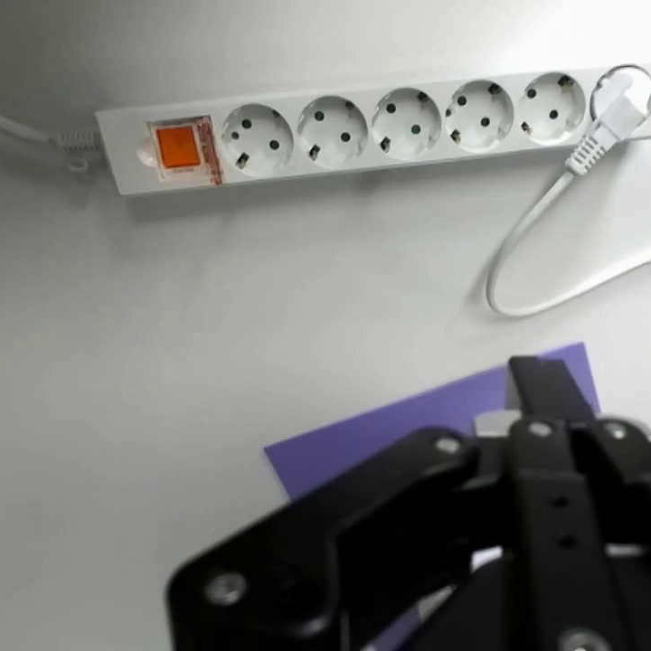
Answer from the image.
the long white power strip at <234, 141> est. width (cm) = 4
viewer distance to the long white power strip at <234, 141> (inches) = 16
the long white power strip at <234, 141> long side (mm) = 283
